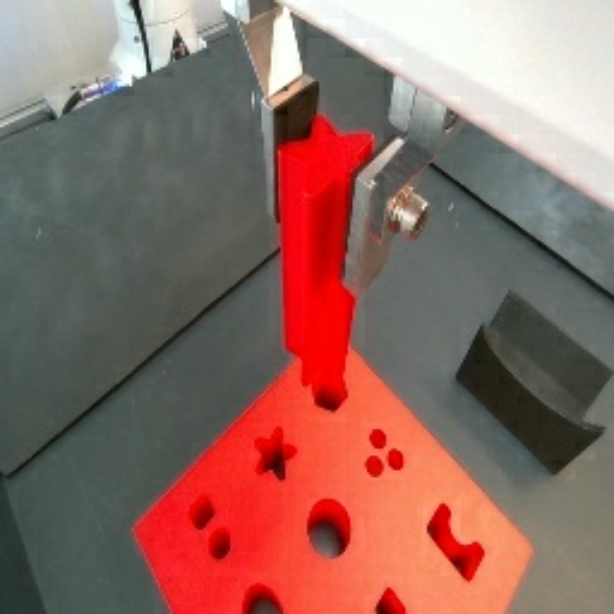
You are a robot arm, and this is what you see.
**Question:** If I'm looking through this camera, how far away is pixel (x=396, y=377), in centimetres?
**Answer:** Roughly 42.1 centimetres from the viewpoint.

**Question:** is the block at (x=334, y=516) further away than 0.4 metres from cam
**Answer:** no

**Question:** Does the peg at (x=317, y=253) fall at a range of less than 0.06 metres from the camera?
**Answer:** no

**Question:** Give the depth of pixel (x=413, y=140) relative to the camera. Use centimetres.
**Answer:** I'd say 11.2 centimetres.

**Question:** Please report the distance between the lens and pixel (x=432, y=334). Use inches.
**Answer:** Maybe 17.8 inches.

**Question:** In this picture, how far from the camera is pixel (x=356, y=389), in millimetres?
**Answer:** It's roughly 357 millimetres from the lens.

